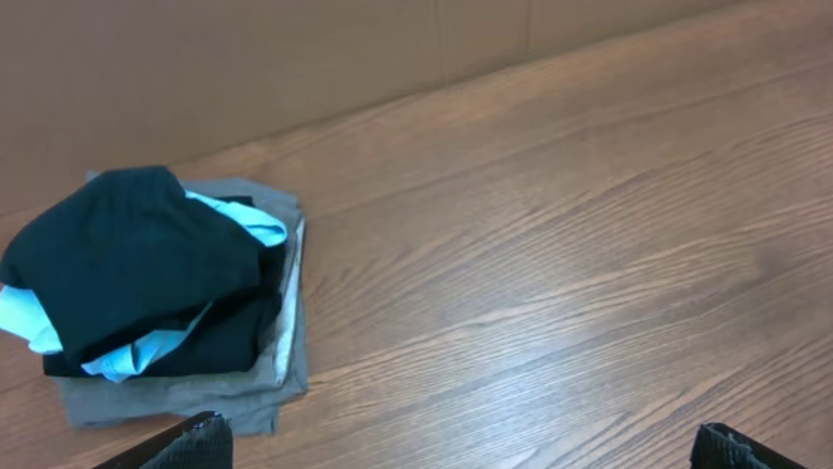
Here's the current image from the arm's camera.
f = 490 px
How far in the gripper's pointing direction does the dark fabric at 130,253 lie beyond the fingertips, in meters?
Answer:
0.313 meters along the approach axis.
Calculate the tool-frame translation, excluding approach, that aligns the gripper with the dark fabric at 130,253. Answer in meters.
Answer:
The gripper should go 0.295 meters left and 0.102 meters down.
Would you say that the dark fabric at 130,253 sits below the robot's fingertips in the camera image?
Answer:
No.
